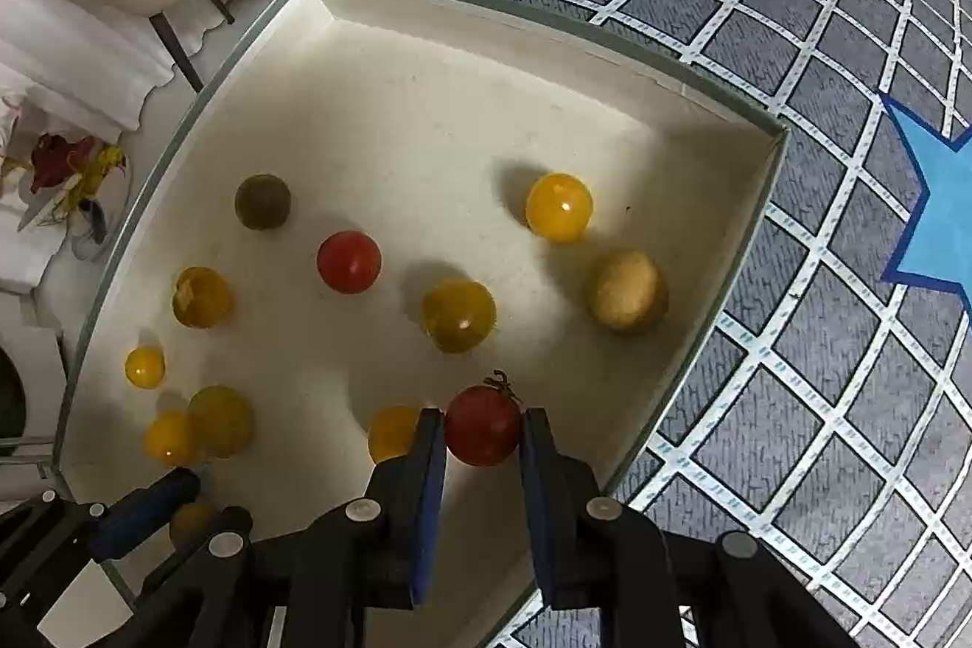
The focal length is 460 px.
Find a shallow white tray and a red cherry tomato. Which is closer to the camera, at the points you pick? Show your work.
Shallow white tray: at (410, 114), depth ~ 16.4 cm
Red cherry tomato: at (349, 257), depth ~ 13.9 cm
Depths: 13.9 < 16.4
Closer: red cherry tomato
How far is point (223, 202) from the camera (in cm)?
18.1
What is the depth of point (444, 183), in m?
0.155
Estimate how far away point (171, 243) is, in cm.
17.9
